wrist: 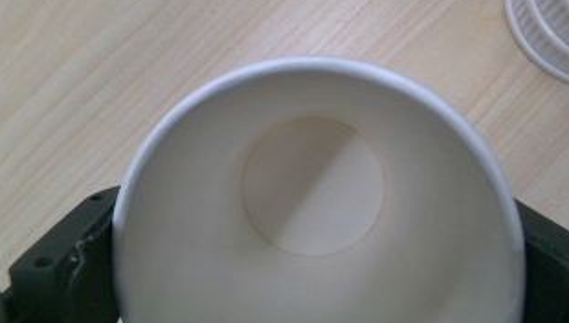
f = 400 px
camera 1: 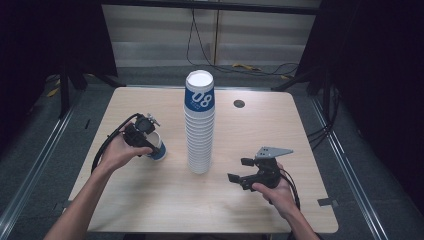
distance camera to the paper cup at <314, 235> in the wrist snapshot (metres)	0.127
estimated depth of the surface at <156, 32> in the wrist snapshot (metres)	0.187
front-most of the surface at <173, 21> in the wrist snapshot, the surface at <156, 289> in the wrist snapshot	surface at <156, 289> in the wrist snapshot
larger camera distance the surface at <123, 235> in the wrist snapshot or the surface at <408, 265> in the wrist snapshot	surface at <408, 265> in the wrist snapshot
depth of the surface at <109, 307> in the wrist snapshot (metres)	0.069
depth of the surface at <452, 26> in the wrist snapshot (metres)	0.181
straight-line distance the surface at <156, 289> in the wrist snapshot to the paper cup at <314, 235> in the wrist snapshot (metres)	0.060
